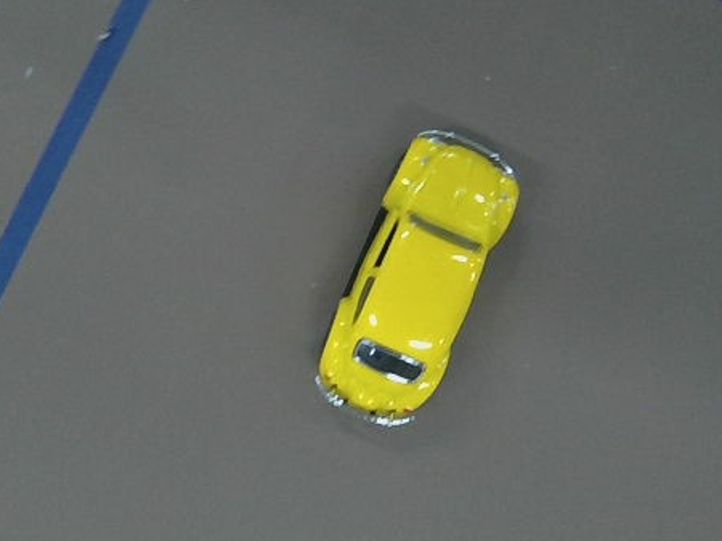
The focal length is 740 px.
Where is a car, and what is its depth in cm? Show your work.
Pixel: (451, 195)
Edges: (360, 254), (470, 302)
Apparent span = √((470 − 360)² + (302 − 254)²) = 120 px
Real span ≈ 4.6 cm
Depth = focal length × real span / apparent span = 740 × 4.6 / 120 = 28.4 cm
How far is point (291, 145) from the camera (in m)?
0.299
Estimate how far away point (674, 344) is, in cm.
31.3
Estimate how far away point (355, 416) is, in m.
0.301
